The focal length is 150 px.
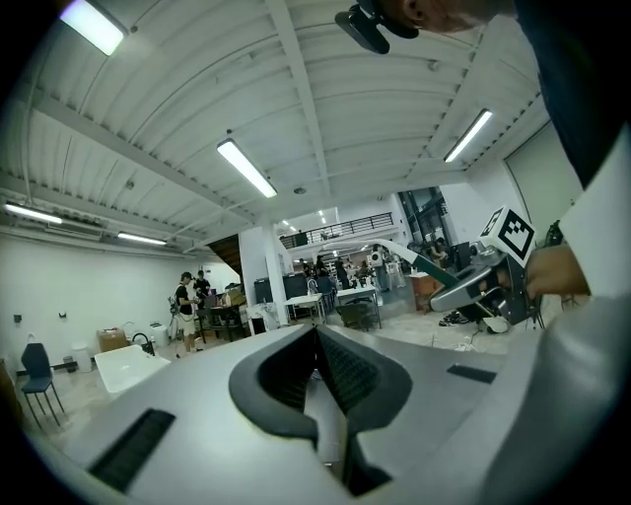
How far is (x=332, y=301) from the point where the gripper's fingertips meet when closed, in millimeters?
3873

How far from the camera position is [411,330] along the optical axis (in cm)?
211.9

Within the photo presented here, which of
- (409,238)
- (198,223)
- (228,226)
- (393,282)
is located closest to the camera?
(198,223)

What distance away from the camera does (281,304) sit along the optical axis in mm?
3179

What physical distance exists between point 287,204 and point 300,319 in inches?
107.76

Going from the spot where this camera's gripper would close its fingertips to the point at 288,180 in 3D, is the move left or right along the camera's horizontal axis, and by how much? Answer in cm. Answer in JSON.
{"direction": "left", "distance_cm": 54.1}

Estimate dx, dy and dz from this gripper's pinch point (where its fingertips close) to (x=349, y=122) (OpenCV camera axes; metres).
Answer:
(0.402, -1.718, 1.419)

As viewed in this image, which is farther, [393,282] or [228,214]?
[393,282]

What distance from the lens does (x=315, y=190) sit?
312.9 centimetres

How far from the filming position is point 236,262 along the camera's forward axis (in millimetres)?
4989

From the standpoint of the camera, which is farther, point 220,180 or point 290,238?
point 290,238

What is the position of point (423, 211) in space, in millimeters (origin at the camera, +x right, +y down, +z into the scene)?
(4100, -1591, 4957)

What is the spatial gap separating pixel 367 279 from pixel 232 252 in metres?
4.330

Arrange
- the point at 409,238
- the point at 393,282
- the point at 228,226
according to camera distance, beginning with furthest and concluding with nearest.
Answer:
1. the point at 409,238
2. the point at 393,282
3. the point at 228,226

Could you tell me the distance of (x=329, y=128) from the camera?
5.222 feet

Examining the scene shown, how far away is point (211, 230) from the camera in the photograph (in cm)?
366.7

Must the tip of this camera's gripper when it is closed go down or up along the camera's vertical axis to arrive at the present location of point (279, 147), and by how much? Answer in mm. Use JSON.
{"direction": "up", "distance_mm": 1487}

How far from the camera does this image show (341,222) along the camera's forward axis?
196.64 inches

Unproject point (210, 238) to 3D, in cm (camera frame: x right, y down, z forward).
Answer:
(-305.8, -41.2, 372.1)

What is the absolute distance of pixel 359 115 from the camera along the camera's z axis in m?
1.429

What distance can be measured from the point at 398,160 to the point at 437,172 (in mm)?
1686

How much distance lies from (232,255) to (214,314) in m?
2.182

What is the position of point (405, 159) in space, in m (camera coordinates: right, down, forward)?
(1.670, -1.771, 2.310)

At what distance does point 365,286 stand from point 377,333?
0.977 metres

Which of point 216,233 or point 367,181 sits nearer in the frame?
point 367,181

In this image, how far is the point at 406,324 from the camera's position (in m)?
2.425

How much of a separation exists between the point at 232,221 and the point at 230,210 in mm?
933
